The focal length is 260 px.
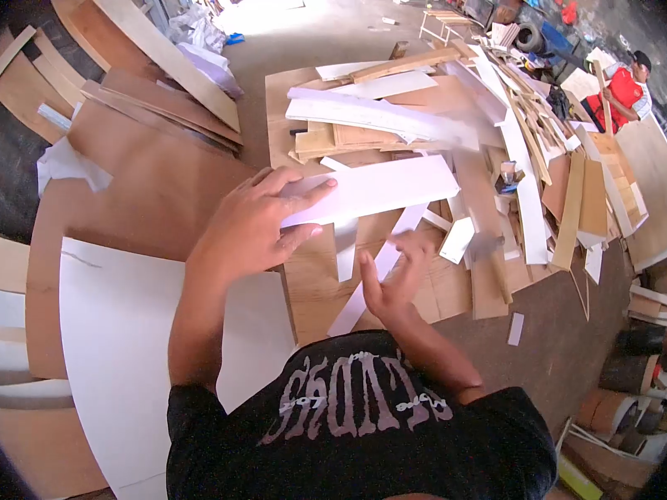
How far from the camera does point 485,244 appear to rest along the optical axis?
0.701m

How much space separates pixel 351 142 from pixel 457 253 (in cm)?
50.6

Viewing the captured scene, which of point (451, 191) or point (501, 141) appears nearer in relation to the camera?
point (451, 191)

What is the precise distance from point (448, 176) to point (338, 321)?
19.36 inches

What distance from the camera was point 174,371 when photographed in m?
0.287

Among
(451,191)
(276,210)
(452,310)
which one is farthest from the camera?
(452,310)

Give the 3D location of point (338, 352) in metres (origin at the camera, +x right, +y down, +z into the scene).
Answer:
(0.010, 0.208, 0.489)

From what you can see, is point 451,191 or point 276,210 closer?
point 276,210

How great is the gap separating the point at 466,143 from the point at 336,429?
0.920m

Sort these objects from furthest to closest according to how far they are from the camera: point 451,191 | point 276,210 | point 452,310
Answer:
point 452,310 > point 451,191 > point 276,210

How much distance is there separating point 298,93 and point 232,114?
1007 millimetres

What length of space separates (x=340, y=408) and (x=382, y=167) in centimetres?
34.3

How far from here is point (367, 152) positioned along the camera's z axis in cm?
85.8

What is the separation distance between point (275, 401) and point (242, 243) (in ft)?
0.903

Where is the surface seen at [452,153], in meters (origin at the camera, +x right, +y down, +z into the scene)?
(0.431, -0.346, 0.810)

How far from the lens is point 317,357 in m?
0.493

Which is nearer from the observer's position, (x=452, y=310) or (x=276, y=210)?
(x=276, y=210)

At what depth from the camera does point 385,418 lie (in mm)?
265

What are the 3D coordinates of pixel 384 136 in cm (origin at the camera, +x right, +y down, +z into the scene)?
(17.9, -39.9, 83.0)

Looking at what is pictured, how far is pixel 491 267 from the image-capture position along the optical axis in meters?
0.692

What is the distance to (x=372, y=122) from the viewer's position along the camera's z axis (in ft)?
2.447

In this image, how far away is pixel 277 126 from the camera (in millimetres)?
875

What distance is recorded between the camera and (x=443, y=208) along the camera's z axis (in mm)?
810
